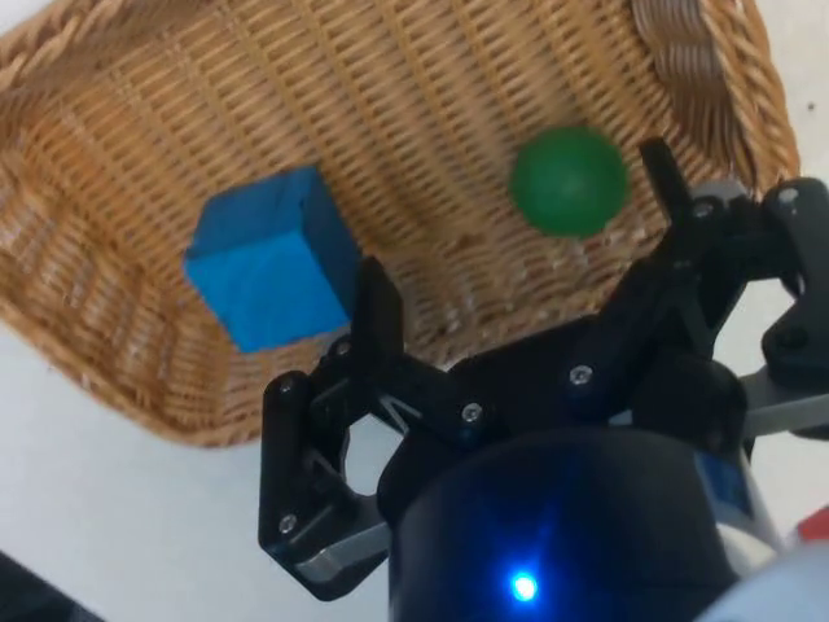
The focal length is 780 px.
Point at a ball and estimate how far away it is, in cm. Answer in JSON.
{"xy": [567, 179], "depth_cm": 29.3}
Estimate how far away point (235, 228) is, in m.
0.302
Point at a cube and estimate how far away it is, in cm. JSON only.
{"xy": [271, 258], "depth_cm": 29.1}
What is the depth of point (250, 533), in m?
0.517
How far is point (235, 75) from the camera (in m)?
0.305
